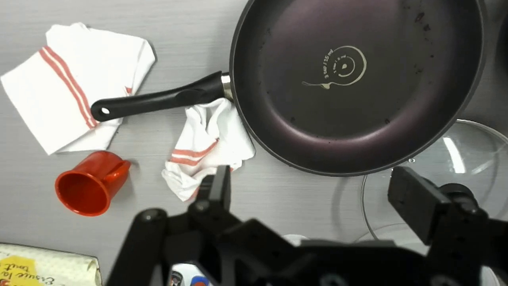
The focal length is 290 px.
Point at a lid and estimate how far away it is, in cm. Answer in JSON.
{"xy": [476, 162], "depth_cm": 47.0}
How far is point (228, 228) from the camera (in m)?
0.099
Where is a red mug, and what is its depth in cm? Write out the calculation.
Position in the image: (95, 174)
Edge pixels: (73, 168), (114, 195)
Size in pixels = √((114 - 73)² + (195 - 168)²) = 49 px
Real size ≈ 7.6 cm
Distance = focal length · real size / size in pixels = 290 · 7.6 / 49 = 45.0 cm
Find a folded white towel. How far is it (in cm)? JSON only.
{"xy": [67, 87], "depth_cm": 47.4}
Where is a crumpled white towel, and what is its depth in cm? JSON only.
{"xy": [204, 143], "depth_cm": 43.2}
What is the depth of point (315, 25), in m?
0.407
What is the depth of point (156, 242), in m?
0.095
